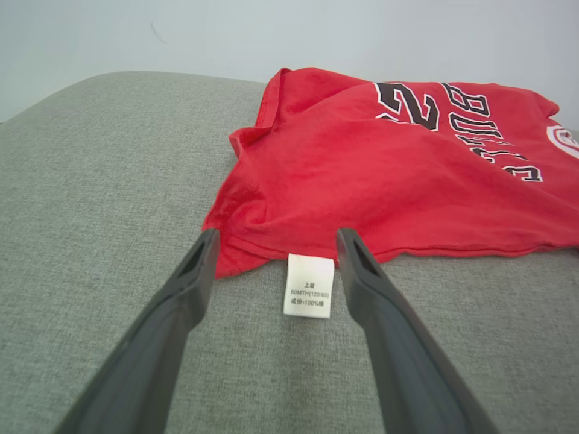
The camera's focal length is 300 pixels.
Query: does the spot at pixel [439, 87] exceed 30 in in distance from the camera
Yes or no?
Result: No.
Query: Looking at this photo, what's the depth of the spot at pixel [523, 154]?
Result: About 29.1 cm.
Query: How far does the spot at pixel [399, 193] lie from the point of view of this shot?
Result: About 19.8 cm.
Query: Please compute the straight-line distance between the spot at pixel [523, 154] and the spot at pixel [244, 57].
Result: About 47.1 cm.
